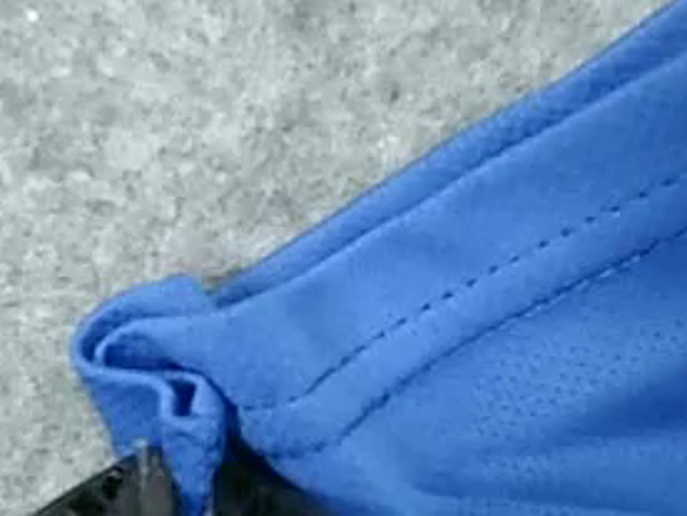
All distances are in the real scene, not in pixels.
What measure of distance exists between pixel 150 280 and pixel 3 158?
0.021 m

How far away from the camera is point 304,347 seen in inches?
4.84

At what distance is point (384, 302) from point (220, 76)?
0.031 m

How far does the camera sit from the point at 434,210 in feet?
0.408

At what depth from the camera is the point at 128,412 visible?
12.2 cm

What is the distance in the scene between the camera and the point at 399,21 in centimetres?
12.6

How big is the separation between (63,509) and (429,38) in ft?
0.209

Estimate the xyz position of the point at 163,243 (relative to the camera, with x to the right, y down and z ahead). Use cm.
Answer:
(-2.0, -0.2, 12.4)

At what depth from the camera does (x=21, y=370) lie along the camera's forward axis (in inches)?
4.82

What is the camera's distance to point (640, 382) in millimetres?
128

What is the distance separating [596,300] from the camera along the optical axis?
127 millimetres

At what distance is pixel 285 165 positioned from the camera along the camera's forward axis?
12.5cm

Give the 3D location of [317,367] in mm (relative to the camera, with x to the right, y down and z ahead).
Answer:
(-3, 12, 123)

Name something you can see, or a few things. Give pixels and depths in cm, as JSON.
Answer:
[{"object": "blue shirt", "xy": [635, 444], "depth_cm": 12.9}]
